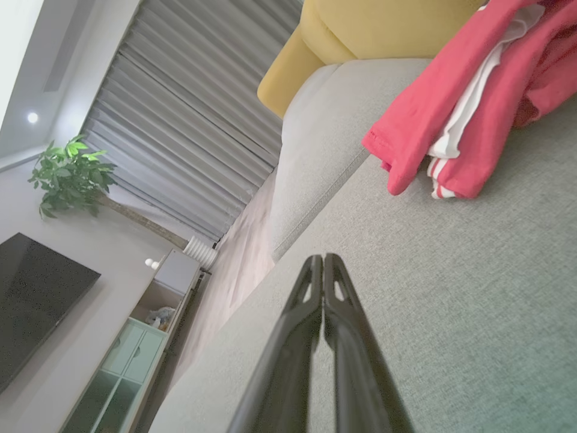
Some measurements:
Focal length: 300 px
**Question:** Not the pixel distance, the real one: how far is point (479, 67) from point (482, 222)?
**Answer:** 95 mm

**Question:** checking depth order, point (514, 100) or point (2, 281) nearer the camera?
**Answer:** point (514, 100)

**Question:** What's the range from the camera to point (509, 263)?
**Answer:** 143 mm

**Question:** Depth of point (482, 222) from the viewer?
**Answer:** 171 mm

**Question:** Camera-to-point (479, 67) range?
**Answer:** 175 mm

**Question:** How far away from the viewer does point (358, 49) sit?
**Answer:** 1240 mm

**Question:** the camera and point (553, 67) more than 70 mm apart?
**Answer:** yep

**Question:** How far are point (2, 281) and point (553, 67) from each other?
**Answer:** 3065 mm

